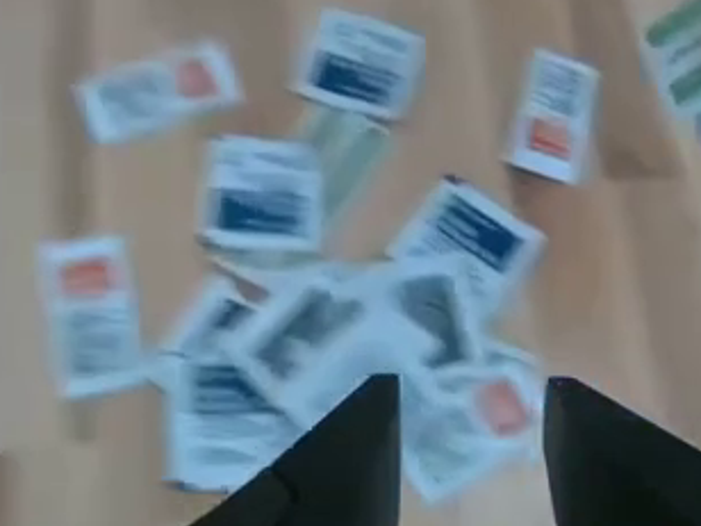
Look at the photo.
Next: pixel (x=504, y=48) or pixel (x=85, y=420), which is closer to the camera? pixel (x=85, y=420)
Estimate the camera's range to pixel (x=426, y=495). approx. 27.9cm
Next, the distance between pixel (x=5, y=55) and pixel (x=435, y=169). approx. 19.5cm
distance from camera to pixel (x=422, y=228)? approx. 31.2cm
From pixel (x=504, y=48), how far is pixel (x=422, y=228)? approx. 10.0cm
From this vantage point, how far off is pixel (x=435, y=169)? approx. 32.2cm
